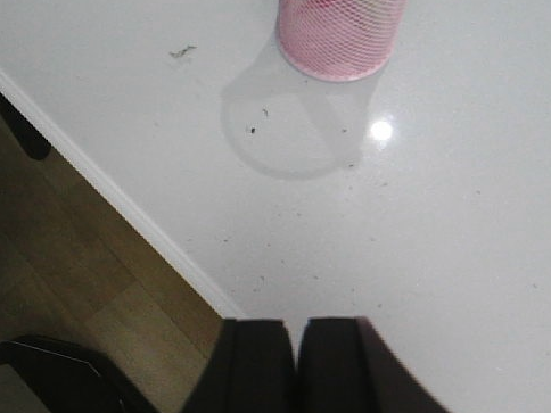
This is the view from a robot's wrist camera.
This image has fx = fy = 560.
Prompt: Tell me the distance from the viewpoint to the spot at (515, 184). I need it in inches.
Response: 13.6in

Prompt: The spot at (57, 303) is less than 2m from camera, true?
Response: Yes

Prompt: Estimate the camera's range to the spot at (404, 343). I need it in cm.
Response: 30.4cm

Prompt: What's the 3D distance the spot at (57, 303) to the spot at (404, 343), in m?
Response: 0.941m

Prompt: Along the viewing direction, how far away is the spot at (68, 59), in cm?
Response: 36.9cm

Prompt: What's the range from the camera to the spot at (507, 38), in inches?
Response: 15.3in

